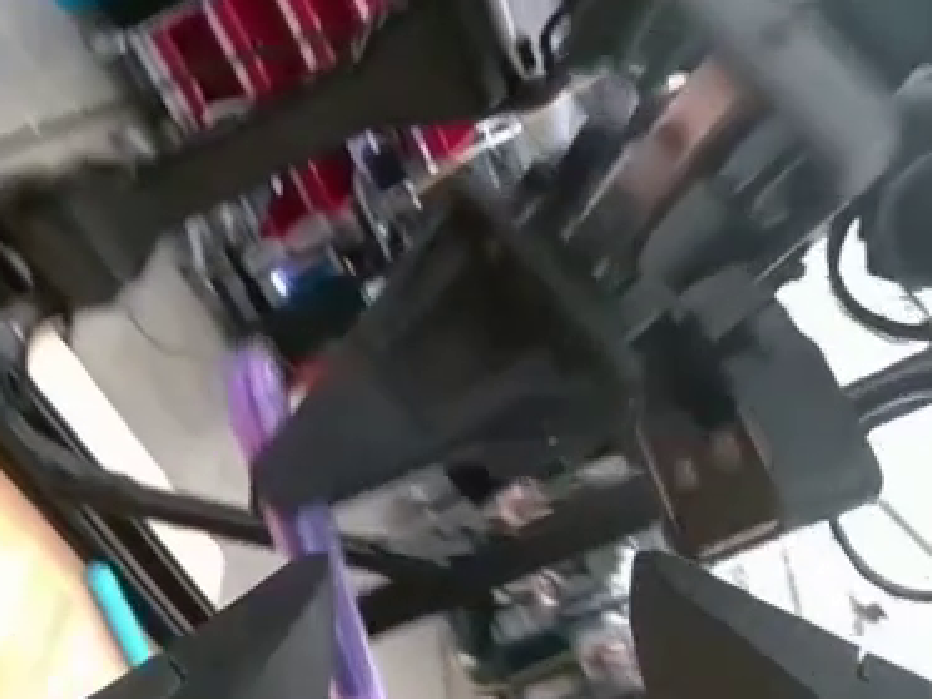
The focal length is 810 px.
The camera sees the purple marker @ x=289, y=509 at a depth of 16.7 centimeters.
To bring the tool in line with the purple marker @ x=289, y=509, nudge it left.
